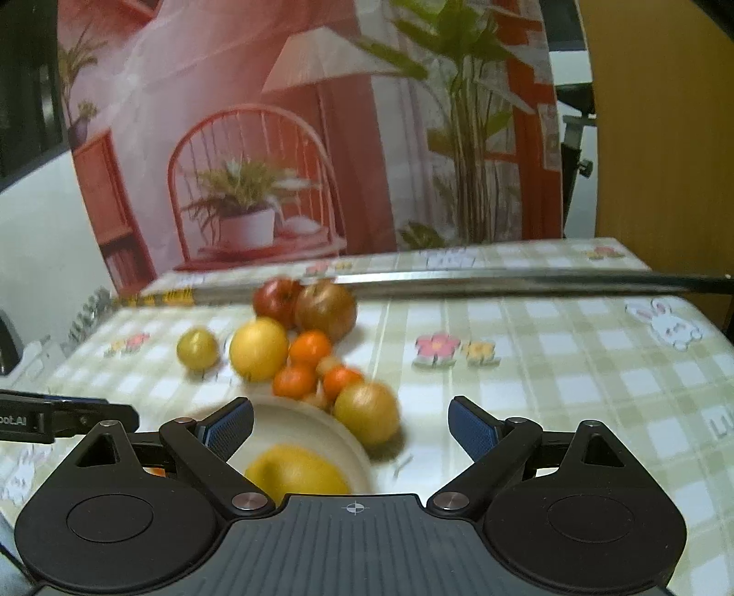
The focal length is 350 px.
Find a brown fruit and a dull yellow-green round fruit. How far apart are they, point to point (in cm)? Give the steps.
Brown fruit: at (325, 305), depth ≈ 32.6 cm
Dull yellow-green round fruit: at (258, 348), depth ≈ 29.3 cm
Gap across the image ≈ 6.8 cm
Depth gap = 32.6 - 29.3 = 3.3 cm
Distance = √(gap across the image² + depth gap²) = √(6.8² + 3.3²) = 7.6 cm
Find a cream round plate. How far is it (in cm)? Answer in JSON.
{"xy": [281, 421], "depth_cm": 24.5}
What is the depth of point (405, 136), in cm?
60.9
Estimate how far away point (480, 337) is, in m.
0.31
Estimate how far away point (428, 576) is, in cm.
3.9
